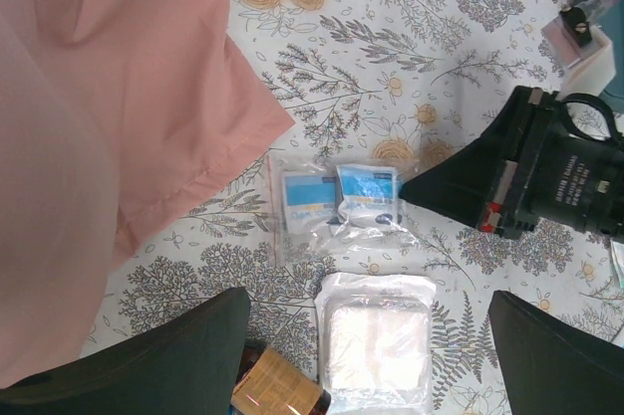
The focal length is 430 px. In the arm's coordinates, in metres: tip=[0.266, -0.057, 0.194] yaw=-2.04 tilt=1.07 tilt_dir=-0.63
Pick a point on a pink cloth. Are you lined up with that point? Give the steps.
Pink cloth: pixel (118, 113)
Going straight down, the gripper lands at: (304, 309)
Gap right in the picture ≈ -0.131 m
Gap up in the picture ≈ 0.125 m
Picture right, in the arm's axes = (cos(yaw), sin(yaw)) = (cos(-2.04), sin(-2.04)) = (-0.452, -0.892)
Picture up, in the arm's axes = (-sin(yaw), cos(yaw)) = (0.892, -0.452)
Move = gap right × picture right + gap up × picture up = -0.131 × (-0.452, -0.892) + 0.125 × (0.892, -0.452) = (0.171, 0.060) m
Target = tip + move = (0.266, -0.057) + (0.171, 0.060) = (0.437, 0.003) m
Length of the move = √(0.171² + 0.060²) = 0.181 m
Lined up (within 0.02 m)? 0.181 ≥ 0.02, so no
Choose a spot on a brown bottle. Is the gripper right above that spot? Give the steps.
Brown bottle: pixel (285, 403)
Going straight down, the gripper lands at: (304, 309)
Gap right in the picture ≈ -0.014 m
Gap up in the picture ≈ -0.060 m
Picture right, in the arm's axes = (cos(yaw), sin(yaw)) = (cos(-2.04), sin(-2.04)) = (-0.452, -0.892)
Picture up, in the arm's axes = (-sin(yaw), cos(yaw)) = (0.892, -0.452)
Move = gap right × picture right + gap up × picture up = -0.014 × (-0.452, -0.892) + (-0.060) × (0.892, -0.452) = (-0.047, 0.040) m
Target = tip + move = (0.266, -0.057) + (-0.047, 0.040) = (0.219, -0.017) m
Length of the move = √((-0.047)² + 0.040²) = 0.062 m
Lined up (within 0.02 m)? 0.062 ≥ 0.02, so no
